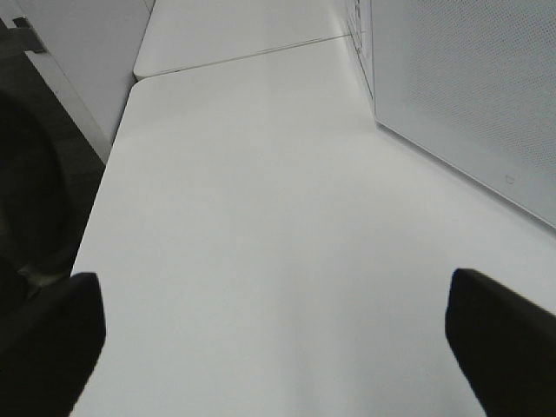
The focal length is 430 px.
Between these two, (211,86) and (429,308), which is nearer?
(429,308)

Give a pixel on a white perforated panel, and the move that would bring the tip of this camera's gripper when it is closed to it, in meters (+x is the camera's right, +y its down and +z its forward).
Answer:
[469,95], offset (0.171, -0.116, 0.263)

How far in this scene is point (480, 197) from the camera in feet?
1.445

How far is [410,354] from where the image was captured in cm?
35.3

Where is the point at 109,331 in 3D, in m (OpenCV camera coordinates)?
(-0.165, 0.141, 0.430)

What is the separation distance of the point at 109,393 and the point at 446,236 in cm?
34.4

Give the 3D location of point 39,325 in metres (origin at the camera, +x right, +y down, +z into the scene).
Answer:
(-0.049, 0.028, 0.090)

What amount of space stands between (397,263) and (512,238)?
4.24 inches

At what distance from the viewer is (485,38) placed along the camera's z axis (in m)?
0.338

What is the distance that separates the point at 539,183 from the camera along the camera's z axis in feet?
1.232

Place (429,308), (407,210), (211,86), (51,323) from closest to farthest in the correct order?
(51,323), (429,308), (407,210), (211,86)

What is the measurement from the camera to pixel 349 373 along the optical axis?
35.4cm

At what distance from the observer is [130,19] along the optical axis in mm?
813

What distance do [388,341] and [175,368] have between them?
19.1cm

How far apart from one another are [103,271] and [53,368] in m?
0.418

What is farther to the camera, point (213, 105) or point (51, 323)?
point (213, 105)

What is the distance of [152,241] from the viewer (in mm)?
499

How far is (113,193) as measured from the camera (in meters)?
0.573
